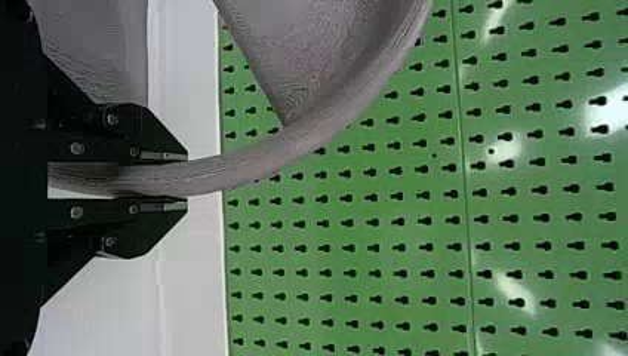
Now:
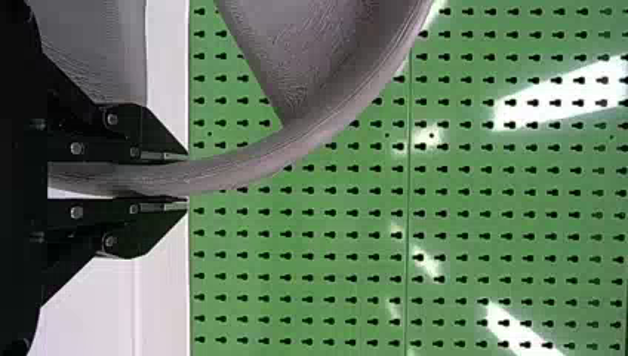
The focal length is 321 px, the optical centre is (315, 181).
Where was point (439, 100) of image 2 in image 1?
[497, 108]
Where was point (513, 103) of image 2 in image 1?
[601, 101]
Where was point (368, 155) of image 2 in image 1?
[413, 180]
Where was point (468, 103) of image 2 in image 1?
[537, 108]
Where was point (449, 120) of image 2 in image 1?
[513, 132]
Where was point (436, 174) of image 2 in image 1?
[501, 198]
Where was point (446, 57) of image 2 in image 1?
[502, 59]
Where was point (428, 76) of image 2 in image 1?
[481, 84]
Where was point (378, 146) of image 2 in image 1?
[424, 169]
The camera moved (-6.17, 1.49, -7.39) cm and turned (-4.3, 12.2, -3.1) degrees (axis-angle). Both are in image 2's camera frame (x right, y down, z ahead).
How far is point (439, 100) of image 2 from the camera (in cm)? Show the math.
Match in image 1: (497, 108)
Lens distortion: small
Without the rotation = (497, 108) rotated by (4.3, -12.2, 3.1) degrees = (422, 98)
Parallax in x = 422 - 439 = -17 px
Pixels from centre = 422 - 315 = 107 px
Depth = (focal length * move right - pixels from centre * move ahead) / parallax = (321 * (-6.17) - 107 * (-7.39)) / (-17) = (-1980.57 - (-790.73)) / (-17) = -1189.84 / (-17) = 70.0 cm
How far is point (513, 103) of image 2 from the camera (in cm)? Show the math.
Match in image 1: (601, 101)
Lens distortion: small
Without the rotation = (601, 101) rotated by (4.3, -12.2, 3.1) degrees = (504, 101)
Parallax in x = 504 - 513 = -9 px, too small to triangulate
Depth: about 71.0 cm
